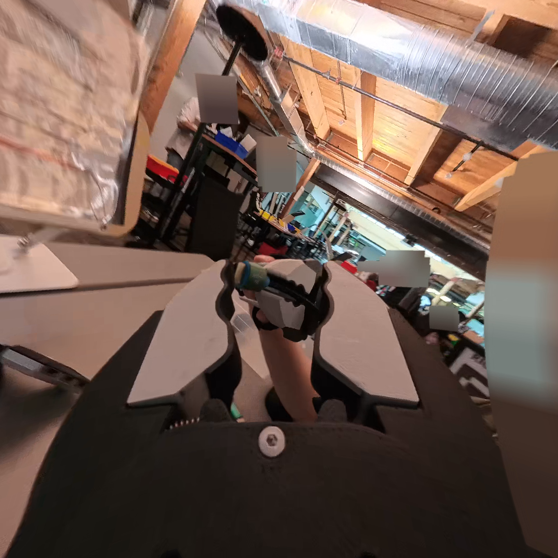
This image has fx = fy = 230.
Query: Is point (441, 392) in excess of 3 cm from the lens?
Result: yes
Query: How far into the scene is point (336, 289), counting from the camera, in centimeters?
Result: 10.2
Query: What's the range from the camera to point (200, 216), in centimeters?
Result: 109.3
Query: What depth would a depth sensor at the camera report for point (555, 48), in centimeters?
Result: 207.1
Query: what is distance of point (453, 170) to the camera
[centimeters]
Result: 442.4
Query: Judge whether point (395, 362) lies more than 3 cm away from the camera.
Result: yes
